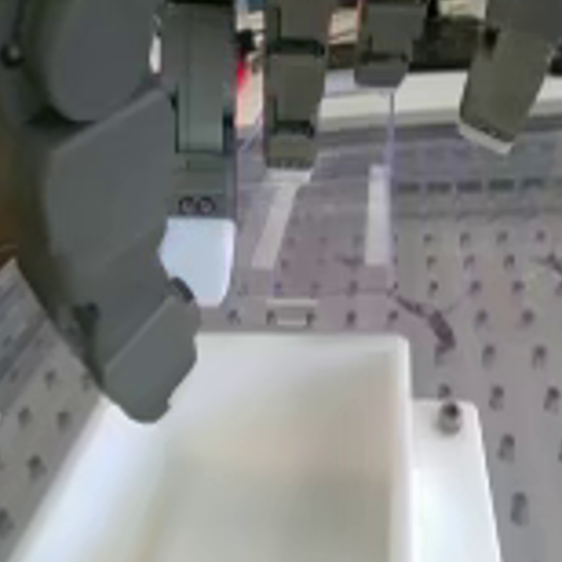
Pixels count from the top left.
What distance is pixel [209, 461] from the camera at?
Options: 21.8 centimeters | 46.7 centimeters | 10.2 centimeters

21.8 centimeters

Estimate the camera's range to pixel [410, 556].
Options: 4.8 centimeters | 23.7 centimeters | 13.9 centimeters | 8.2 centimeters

13.9 centimeters

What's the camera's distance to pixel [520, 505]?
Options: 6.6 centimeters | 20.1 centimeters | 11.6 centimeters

20.1 centimeters

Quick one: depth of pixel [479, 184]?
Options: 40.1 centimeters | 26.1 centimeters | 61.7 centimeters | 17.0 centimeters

40.1 centimeters

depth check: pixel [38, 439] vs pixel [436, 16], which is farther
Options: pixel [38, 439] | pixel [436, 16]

pixel [436, 16]

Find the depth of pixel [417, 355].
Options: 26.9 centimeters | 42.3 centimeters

26.9 centimeters

